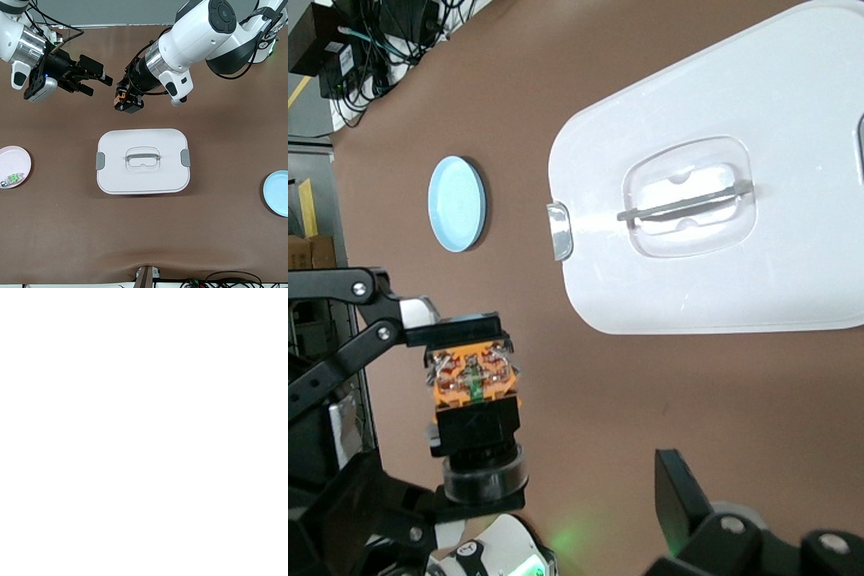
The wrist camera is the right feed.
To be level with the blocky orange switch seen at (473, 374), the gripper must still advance 20 millimetres.
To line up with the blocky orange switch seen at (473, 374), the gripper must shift left.
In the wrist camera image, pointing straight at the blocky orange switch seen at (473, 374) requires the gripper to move up.
